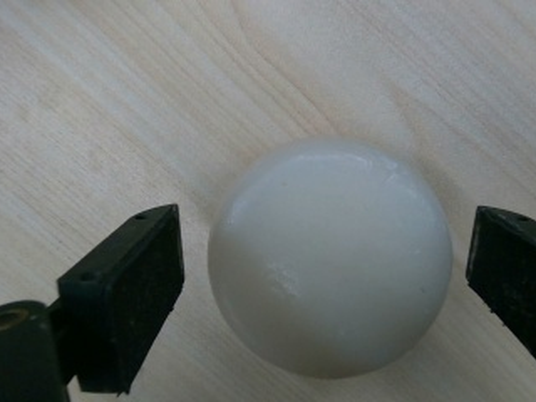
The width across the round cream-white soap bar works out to 7.0 cm.
